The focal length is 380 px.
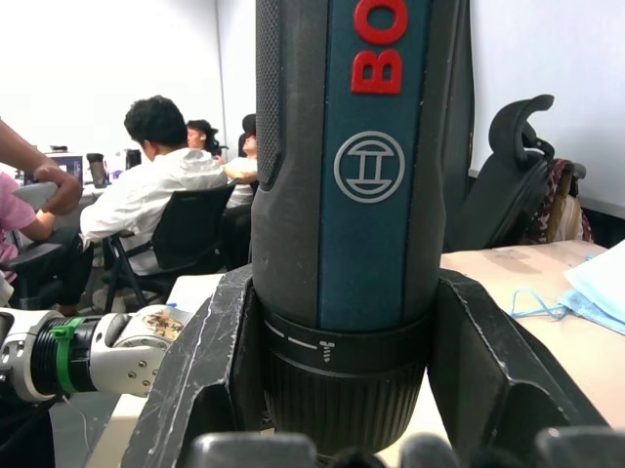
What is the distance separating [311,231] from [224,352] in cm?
2.4

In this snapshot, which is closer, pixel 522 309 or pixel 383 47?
pixel 383 47

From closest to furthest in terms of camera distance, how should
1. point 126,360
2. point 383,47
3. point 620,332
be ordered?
point 383,47 < point 126,360 < point 620,332

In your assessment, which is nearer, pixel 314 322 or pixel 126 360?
pixel 314 322

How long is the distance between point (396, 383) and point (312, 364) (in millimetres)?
18

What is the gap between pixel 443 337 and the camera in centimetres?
7.5

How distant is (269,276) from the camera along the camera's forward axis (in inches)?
2.80

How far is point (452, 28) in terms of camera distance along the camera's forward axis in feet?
0.201

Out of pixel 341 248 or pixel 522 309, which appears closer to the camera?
pixel 341 248

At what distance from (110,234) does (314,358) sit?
4.905 feet

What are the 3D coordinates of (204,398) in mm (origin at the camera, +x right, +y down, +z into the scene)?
(-16, 24, 57)

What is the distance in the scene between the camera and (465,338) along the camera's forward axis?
67mm

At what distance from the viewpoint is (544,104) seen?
84.6 cm

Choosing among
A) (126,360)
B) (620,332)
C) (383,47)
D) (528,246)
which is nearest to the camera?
(383,47)

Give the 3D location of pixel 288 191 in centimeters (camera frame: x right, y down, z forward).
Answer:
(-0.4, -0.7, 6.5)

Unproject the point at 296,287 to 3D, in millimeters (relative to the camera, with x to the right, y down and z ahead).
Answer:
(-3, 9, 69)

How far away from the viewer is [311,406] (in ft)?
0.251

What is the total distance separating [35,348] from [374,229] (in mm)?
331

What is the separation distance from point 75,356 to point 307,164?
30.6 centimetres

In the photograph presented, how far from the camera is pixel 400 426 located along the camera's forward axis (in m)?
0.085

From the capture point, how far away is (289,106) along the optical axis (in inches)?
2.44

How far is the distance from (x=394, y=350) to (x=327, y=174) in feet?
0.118

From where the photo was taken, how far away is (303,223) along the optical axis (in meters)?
0.065
